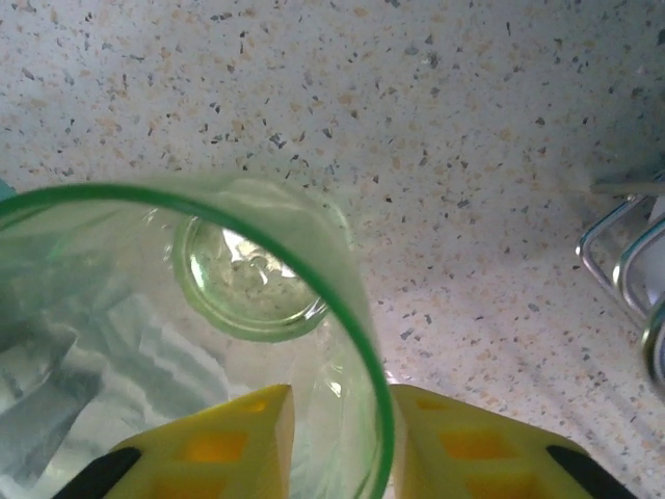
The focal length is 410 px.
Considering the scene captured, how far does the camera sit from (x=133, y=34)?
0.136 metres

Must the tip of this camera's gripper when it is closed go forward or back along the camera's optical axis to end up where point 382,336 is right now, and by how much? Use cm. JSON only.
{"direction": "forward", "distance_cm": 6.6}

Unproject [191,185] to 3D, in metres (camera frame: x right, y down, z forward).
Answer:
(-0.051, -0.025, 0.147)

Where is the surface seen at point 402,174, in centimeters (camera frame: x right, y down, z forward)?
(2.4, -2.7, 14.0)

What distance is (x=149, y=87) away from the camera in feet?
0.463

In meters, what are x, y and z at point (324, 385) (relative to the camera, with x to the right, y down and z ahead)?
(-0.004, 0.054, 0.168)

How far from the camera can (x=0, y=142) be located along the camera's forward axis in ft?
0.502

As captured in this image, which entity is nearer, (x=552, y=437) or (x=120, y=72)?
(x=552, y=437)

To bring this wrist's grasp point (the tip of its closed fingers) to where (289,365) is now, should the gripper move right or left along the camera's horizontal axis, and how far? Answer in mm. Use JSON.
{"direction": "left", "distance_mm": 20}

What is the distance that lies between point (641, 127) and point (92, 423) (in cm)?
24.7

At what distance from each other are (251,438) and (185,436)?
12mm

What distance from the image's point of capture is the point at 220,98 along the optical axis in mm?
139

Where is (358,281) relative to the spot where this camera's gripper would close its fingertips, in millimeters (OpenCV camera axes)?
(8, -24, 59)

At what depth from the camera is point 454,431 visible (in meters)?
0.070

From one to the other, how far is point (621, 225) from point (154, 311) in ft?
0.581

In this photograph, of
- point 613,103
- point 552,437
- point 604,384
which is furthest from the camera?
point 604,384

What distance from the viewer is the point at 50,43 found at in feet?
0.460

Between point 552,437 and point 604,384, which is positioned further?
point 604,384

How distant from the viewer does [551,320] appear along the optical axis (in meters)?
0.149

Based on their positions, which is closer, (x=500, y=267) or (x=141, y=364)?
(x=500, y=267)

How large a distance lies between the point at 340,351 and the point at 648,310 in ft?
0.372

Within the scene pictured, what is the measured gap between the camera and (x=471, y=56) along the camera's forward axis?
0.418ft

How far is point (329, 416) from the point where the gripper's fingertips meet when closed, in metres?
0.088

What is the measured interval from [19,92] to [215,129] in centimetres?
7.5

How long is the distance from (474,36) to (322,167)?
0.063 metres

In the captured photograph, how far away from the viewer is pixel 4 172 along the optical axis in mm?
156

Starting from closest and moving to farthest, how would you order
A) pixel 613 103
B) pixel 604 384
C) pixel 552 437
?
pixel 552 437 → pixel 613 103 → pixel 604 384
